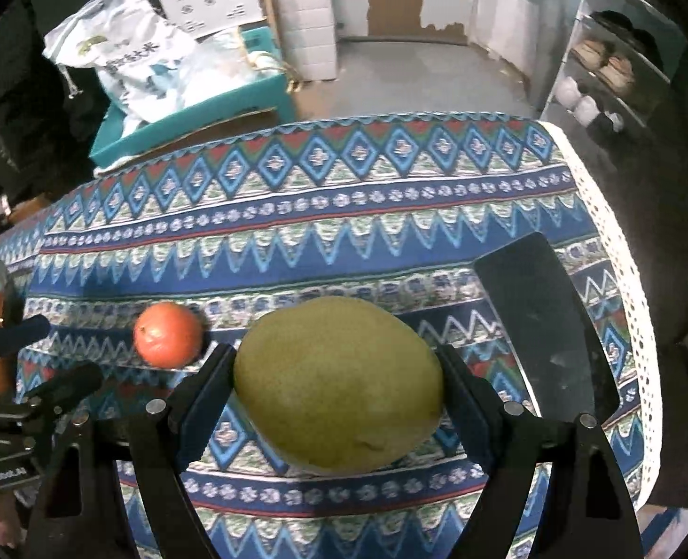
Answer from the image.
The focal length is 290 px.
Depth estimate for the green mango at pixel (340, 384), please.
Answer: 8.5 centimeters.
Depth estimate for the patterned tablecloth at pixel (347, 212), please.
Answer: 21.6 centimeters.
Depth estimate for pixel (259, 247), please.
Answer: 21.0 centimeters.
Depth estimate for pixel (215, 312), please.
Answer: 19.4 centimeters.
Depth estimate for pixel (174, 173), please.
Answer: 22.5 centimeters.
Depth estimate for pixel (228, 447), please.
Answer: 15.4 centimeters.
